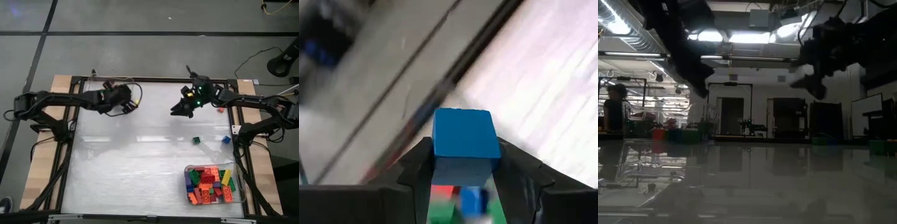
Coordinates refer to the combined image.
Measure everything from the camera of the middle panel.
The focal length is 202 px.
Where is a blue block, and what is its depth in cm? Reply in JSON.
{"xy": [465, 140], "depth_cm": 9.0}
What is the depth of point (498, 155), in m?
0.087
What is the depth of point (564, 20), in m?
0.284
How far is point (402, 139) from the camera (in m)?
0.325
